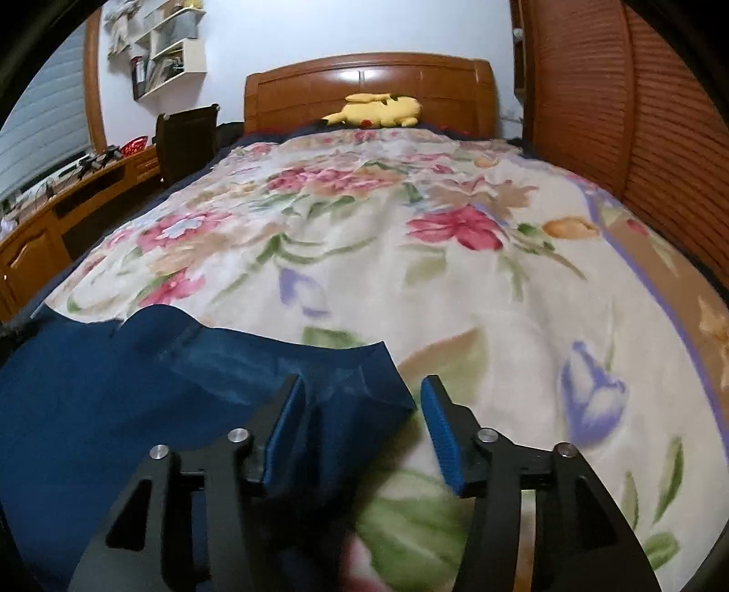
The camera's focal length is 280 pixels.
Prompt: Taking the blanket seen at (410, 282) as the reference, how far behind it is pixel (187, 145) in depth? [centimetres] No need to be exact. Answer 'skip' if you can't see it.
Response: ~64 cm

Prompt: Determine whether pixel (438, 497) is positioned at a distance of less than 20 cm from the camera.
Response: Yes

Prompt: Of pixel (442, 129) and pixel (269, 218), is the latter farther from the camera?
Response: No

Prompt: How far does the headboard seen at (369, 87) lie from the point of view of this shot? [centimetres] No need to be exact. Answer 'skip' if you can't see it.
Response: ~112 cm

